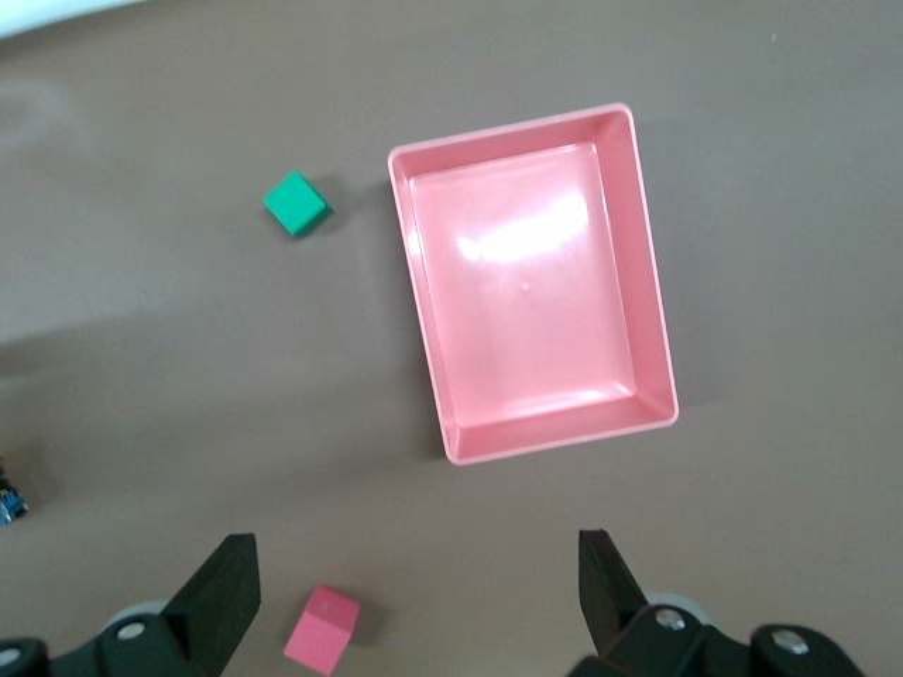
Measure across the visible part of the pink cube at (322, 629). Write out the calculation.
Real size ≈ 6.2 cm
Edges: (301, 619), (347, 642)
Apparent size = √((347 - 301)² + (642 - 619)²) = 51 px
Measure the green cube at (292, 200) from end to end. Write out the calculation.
Real size ≈ 5.7 cm
Edges: (279, 185), (316, 226)
Apparent size = √((316 - 279)² + (226 - 185)²) = 55 px
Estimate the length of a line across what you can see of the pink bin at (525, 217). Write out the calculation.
Real size ≈ 33.3 cm
Edges: (507, 125), (569, 442)
Apparent size = √((569 - 507)² + (442 - 125)²) = 323 px
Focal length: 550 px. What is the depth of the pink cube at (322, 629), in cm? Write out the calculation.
Distance from the camera = focal length × real size / apparent size = 550 × 6.2 / 51 = 66.9 cm
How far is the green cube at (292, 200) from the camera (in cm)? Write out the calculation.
Distance from the camera = focal length × real size / apparent size = 550 × 5.7 / 55 = 57.0 cm
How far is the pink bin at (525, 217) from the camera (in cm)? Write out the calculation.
Distance from the camera = focal length × real size / apparent size = 550 × 33.3 / 323 = 56.7 cm
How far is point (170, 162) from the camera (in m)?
0.62
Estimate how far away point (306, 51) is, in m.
0.61
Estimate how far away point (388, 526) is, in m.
0.67
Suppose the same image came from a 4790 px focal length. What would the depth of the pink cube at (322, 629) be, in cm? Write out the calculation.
Distance from the camera = focal length × real size / apparent size = 4790 × 6.2 / 51 = 582.3 cm
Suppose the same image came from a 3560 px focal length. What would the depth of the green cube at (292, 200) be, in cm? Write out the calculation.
Distance from the camera = focal length × real size / apparent size = 3560 × 5.7 / 55 = 368.9 cm
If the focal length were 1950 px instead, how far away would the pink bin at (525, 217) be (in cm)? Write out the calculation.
Distance from the camera = focal length × real size / apparent size = 1950 × 33.3 / 323 = 201.0 cm
